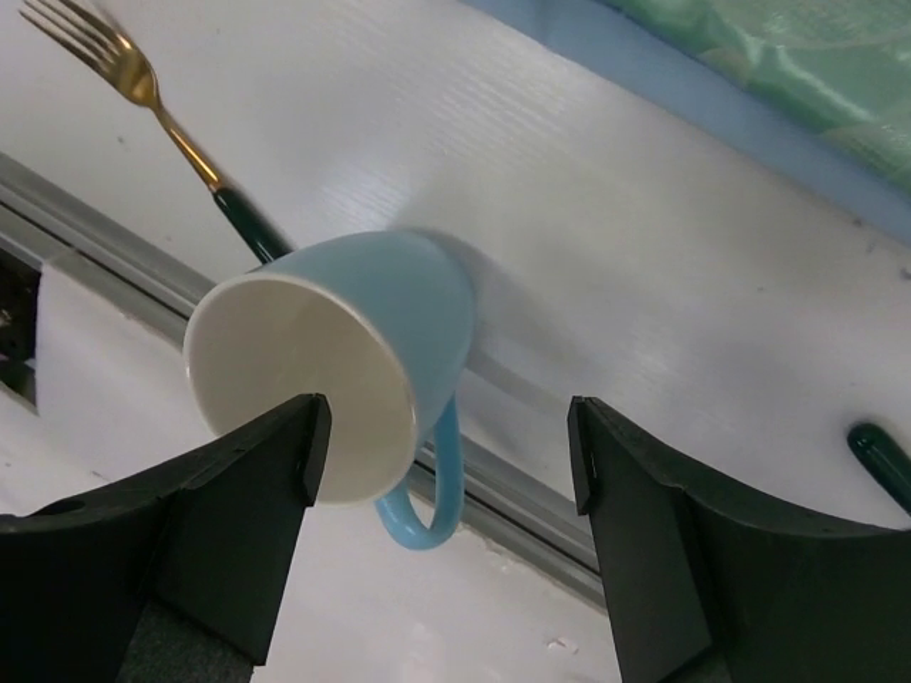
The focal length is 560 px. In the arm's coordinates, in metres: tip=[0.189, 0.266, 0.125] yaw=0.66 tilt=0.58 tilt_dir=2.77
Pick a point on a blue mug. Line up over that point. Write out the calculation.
Blue mug: at (400, 316)
Where the gripper would land: (536, 292)
Gap right in the picture: about -0.025 m
Gap up in the picture: about 0.014 m, after correcting for the viewing angle (in raw pixels, the point is below the landing spot)
Picture right, in the arm's axes = (cos(yaw), sin(yaw)) = (cos(0.66), sin(0.66)) = (0.790, 0.613)
Picture up, in the arm's axes = (-sin(yaw), cos(yaw)) = (-0.613, 0.790)
Move = gap right * picture right + gap up * picture up = -0.025 * (0.790, 0.613) + 0.014 * (-0.613, 0.790) = (-0.028, -0.004) m
Goal = tip + move = (0.189, 0.266) + (-0.028, -0.004) = (0.161, 0.262) m
Length of the move = sqrt((-0.028)^2 + (-0.004)^2) = 0.028 m
Lined up to begin with (within 0.02 m)? 0.028 >= 0.02, so no
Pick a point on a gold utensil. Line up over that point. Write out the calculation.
Gold utensil: at (87, 34)
Where the gripper would land: (536, 292)
Gap right in the picture: about -0.215 m
Gap up in the picture: about 0.108 m
Picture right, in the arm's axes = (cos(yaw), sin(yaw)) = (cos(0.66), sin(0.66)) = (0.790, 0.613)
Picture up, in the arm's axes = (-sin(yaw), cos(yaw)) = (-0.613, 0.790)
Move = gap right * picture right + gap up * picture up = -0.215 * (0.790, 0.613) + 0.108 * (-0.613, 0.790) = (-0.236, -0.046) m
Goal = tip + move = (0.189, 0.266) + (-0.236, -0.046) = (-0.047, 0.220) m
Length of the move = sqrt((-0.236)^2 + (-0.046)^2) = 0.240 m
Lined up to begin with (within 0.02 m)? 0.240 >= 0.02, so no
